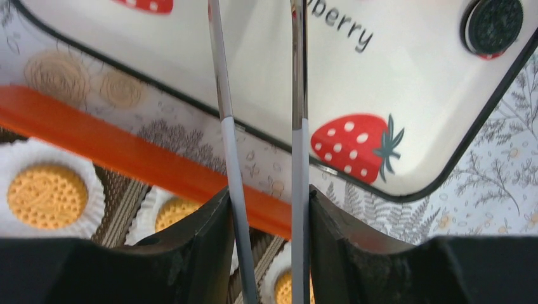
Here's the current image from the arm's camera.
If a hook dragged the orange-yellow cookie near (47, 191) horizontally until it lined up with the picture's centre, would it move left or right?
Right
After spinning the image a full circle, would the orange-yellow cookie near (47, 191) lie right or left of centre?
Left
